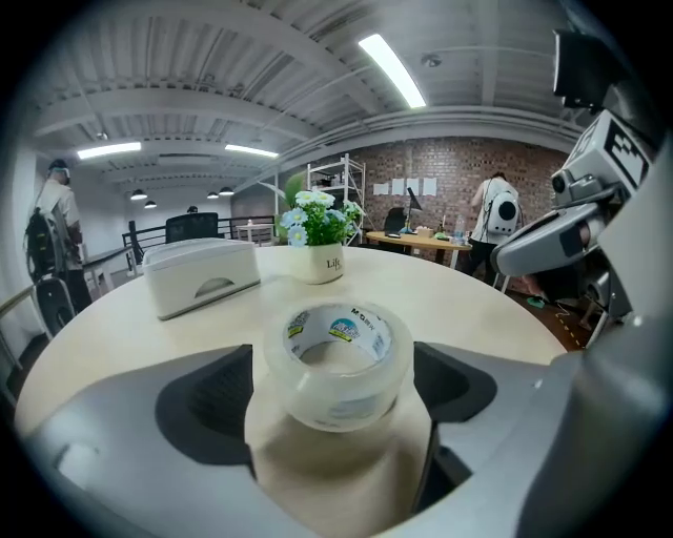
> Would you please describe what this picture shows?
A gripper's two fingers are around a clear roll of tape above a pale round table that also holds a white box and a pot of flowers, with people and desks in the room behind.
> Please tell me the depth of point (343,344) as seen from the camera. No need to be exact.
0.16m
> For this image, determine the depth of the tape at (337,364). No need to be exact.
0.13m
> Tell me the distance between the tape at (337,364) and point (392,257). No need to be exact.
0.48m
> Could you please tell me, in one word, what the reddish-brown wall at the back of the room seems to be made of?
Brick
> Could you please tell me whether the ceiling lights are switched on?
Yes, they are on.
